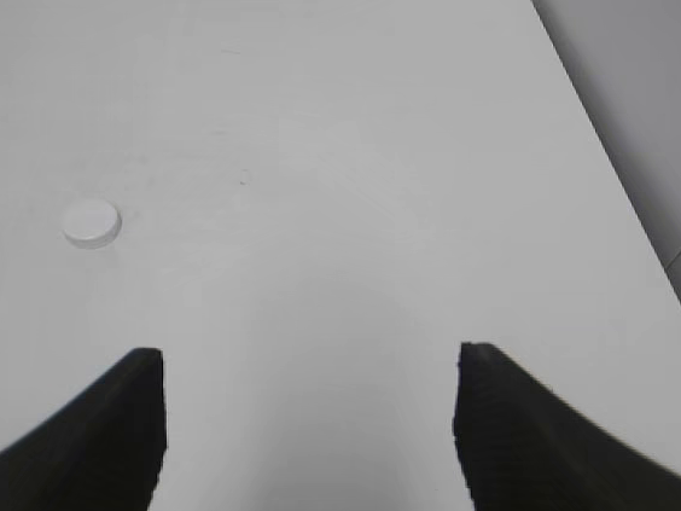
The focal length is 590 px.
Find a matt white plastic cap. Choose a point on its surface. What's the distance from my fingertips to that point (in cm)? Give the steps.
Where the fingertips would meet: at (314, 390), depth ≈ 12.1 cm
Matt white plastic cap: at (91, 220), depth ≈ 43.6 cm
Ahead = object depth − fingertip depth = 43.6 − 12.1 = 31.5 cm
Right of the fingertips ≈ -16.7 cm
Down from the fingertips ≈ -5.9 cm
Distance = √(ahead² + right² + down²) = √(31.5² + (-16.7)² + (-5.9)²) = 36.1 cm
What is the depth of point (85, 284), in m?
0.41
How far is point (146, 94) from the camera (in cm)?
53.1
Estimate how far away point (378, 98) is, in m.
0.55
